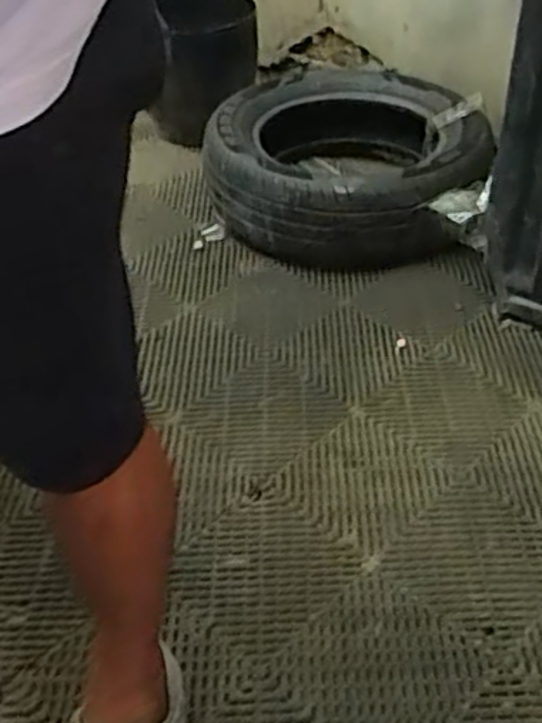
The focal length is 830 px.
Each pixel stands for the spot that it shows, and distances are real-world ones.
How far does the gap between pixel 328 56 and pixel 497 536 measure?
1.474 metres

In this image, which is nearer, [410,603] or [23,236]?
[23,236]

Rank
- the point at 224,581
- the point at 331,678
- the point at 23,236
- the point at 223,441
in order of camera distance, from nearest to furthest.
1. the point at 23,236
2. the point at 331,678
3. the point at 224,581
4. the point at 223,441

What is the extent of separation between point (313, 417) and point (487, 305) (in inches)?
15.54

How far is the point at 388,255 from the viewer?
5.195ft

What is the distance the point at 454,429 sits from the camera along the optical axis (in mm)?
1242

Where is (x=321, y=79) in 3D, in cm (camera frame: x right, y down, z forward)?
(11.6, -63.9, 183.9)

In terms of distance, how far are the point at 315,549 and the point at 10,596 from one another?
387mm

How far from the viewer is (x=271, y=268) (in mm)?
1591

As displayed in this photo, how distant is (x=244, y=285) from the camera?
1.564 metres

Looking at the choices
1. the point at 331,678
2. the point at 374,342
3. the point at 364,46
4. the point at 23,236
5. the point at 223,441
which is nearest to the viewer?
the point at 23,236

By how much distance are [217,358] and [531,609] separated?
64.6cm

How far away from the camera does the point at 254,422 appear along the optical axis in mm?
1290

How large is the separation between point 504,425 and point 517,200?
36.8cm

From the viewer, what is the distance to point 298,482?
3.931 ft

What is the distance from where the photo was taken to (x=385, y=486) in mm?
1188

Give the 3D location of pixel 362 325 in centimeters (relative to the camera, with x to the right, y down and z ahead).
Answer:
(16.4, -6.4, 146.0)

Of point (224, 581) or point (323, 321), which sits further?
point (323, 321)

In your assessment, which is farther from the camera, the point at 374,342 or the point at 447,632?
the point at 374,342

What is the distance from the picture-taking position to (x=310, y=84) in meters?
1.820

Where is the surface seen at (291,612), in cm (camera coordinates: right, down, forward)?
(2.8, 30.7, 104.2)

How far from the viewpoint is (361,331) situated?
144.8 centimetres

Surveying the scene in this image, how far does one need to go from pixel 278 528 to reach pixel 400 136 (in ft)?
3.111
